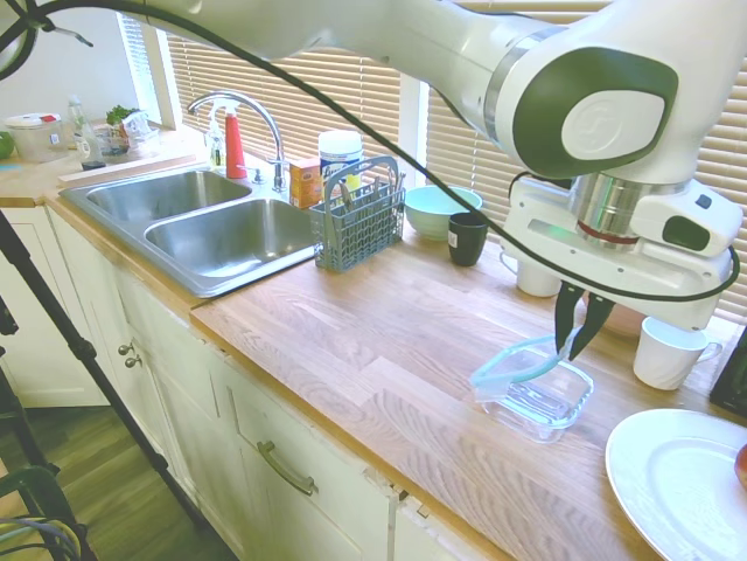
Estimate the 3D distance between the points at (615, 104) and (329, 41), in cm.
19.0
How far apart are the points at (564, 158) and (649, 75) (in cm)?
6.5
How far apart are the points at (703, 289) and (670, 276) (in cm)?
2.5
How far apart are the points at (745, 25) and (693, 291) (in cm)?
19.1
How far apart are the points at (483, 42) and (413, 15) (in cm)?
5.8
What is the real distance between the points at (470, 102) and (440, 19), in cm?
6.6
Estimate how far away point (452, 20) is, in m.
0.35
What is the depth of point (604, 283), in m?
0.42
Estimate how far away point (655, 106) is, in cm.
28.7
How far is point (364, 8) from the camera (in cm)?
31.9
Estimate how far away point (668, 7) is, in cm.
28.1
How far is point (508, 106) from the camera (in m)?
0.30
